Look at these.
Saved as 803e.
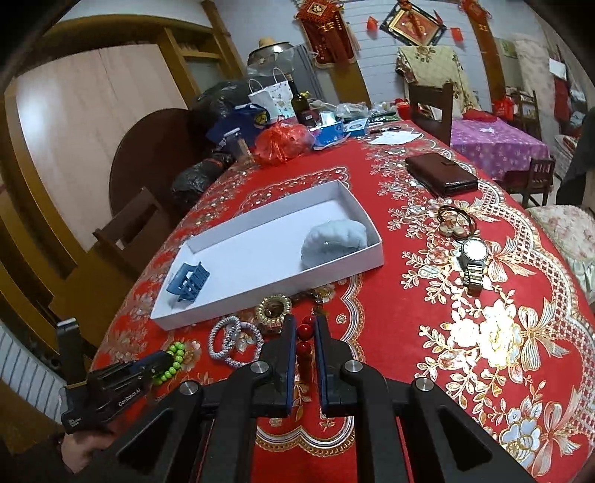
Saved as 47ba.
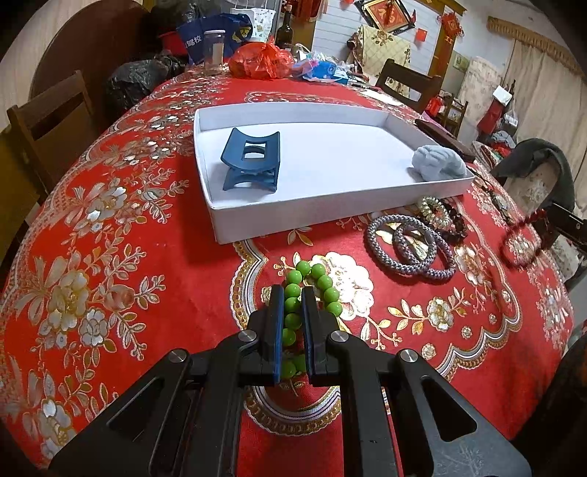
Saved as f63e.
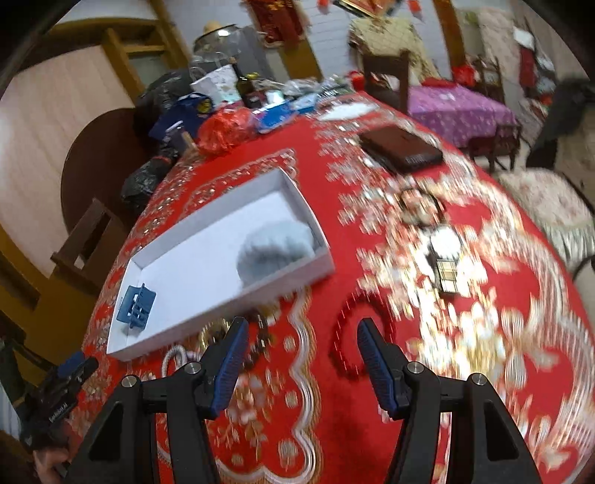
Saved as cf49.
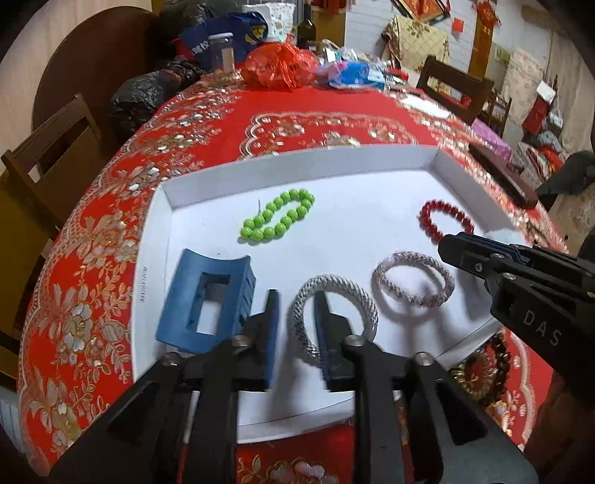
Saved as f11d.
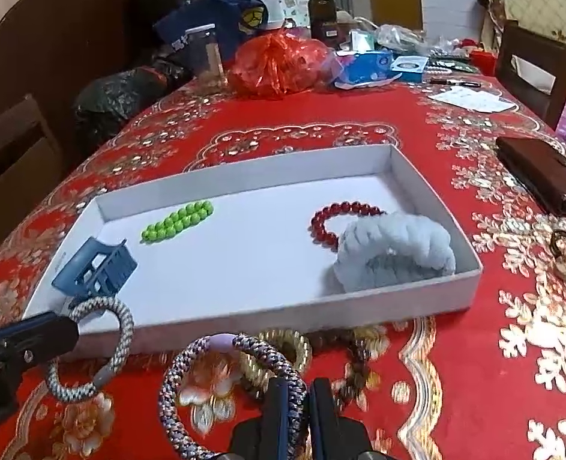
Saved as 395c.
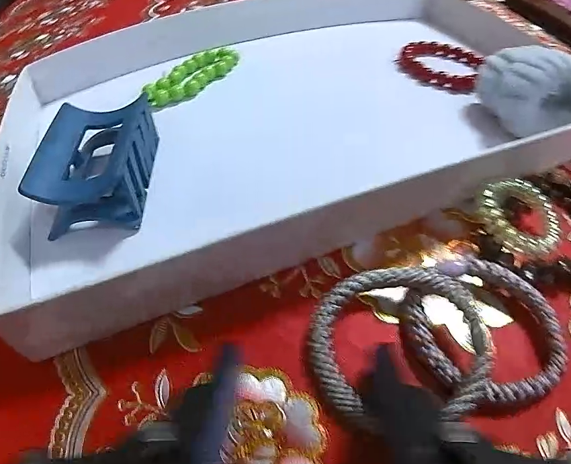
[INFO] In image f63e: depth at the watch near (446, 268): 17.4 cm
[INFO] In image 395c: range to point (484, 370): 11.5 cm
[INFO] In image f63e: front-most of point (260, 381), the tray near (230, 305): Point (260, 381)
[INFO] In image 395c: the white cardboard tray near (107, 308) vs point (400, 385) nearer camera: Point (400, 385)
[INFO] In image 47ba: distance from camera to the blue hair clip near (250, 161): 17.7 cm
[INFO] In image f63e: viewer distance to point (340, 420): 14.0 cm
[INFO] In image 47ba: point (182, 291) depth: 12.5 cm
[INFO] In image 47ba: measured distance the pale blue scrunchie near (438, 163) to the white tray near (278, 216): 20.9 cm
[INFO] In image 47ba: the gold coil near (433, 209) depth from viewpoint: 19.9 cm
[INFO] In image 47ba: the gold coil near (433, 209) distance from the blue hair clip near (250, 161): 18.4 cm
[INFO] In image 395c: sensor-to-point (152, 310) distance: 13.4 cm
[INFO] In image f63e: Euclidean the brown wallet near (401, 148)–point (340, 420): 35.2 cm
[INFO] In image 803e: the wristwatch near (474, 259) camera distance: 19.5 cm
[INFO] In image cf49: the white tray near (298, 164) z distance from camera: 21.9 cm
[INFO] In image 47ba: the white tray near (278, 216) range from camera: 14.8 cm
